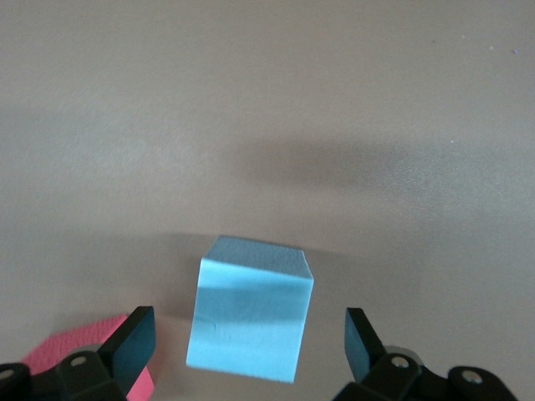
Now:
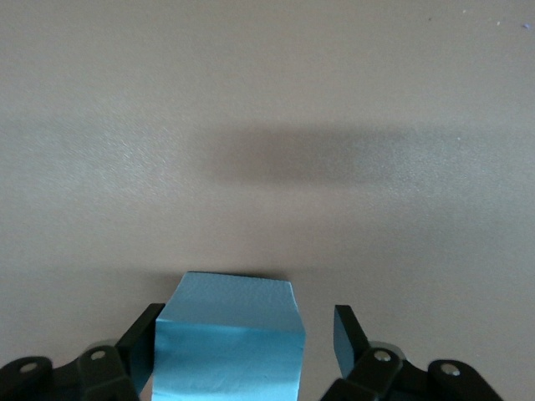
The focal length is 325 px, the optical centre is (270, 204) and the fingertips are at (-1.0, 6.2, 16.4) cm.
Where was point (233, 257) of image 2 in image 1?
[257, 231]
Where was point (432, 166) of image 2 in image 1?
[428, 173]
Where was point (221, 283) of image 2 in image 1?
[247, 245]
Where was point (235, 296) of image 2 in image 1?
[258, 254]
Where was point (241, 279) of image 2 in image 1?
[262, 244]
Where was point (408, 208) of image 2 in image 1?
[405, 209]
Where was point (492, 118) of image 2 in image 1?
[482, 126]
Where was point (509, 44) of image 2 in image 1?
[500, 66]
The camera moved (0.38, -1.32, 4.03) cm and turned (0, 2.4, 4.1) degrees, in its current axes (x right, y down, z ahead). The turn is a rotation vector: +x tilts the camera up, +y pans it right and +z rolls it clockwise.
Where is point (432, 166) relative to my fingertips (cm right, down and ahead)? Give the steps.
Same point in image 1: (428, 173)
Lens distortion: small
With the camera's turn undone = (428, 173) rotated by (0, -2.4, -4.1) degrees = (409, 163)
Parallax in x = 409 - 432 = -23 px
Pixels from centre = 409 - 270 = 139 px
Depth = (focal length × move right - pixels from centre × move ahead) / parallax = (325 × 0.38 - 139 × 4.03) / (-23) = (123.5 - 560.17) / (-23) = -436.67 / (-23) = 19.0 cm
Right of the camera = (x - centre x) × depth / focal length = (432 - 270) × 19.0 / 325 = 9.5 cm
Down from the camera = (y - centre y) × depth / focal length = (166 - 204) × 19.0 / 325 = -2.2 cm
Offset = (right, down, depth) - fingertips = (9.5, -2.2, 19.0) - (-1.0, 6.2, 16.4) = (10.5, -8.4, 2.6) cm
Between the fingers? no
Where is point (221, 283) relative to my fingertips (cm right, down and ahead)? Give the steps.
Same point in image 1: (247, 245)
Lens distortion: small
With the camera's turn undone = (247, 245) rotated by (0, -2.4, -4.1) degrees = (236, 247)
Parallax in y = 247 - 283 = -36 px
Pixels from centre = 247 - 204 = 43 px
Depth = (focal length × move down - pixels from centre × move ahead) / parallax = (325 × (-1.32) - 43 × 4.03) / (-36) = (-429 - 173.29) / (-36) = -602.29 / (-36) = 16.7 cm
Right of the camera = (x - centre x) × depth / focal length = (221 - 270) × 16.7 / 325 = -2.5 cm
Down from the camera = (y - centre y) × depth / focal length = (283 - 204) × 16.7 / 325 = 4.1 cm
Offset = (right, down, depth) - fingertips = (-2.5, 4.1, 16.7) - (-1.0, 6.2, 16.4) = (-1.5, -2.1, 0.3) cm
Between the fingers? no
